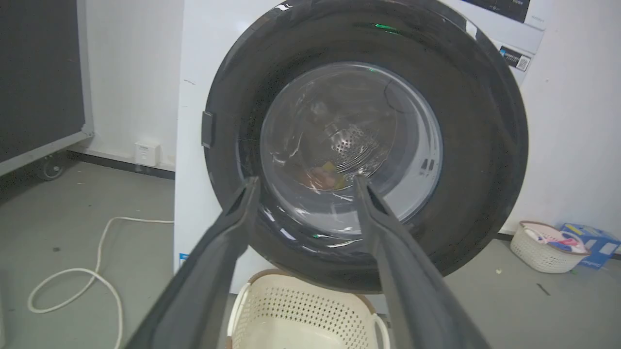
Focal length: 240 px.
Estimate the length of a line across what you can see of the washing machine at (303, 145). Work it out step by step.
Physical size ≈ 56.6 cm
Edges: (177, 143), (527, 150)
Size in the image = √((527 − 177)² + (150 − 143)²) = 350 px
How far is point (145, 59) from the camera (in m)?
0.892
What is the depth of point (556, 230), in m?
1.213
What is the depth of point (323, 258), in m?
0.475
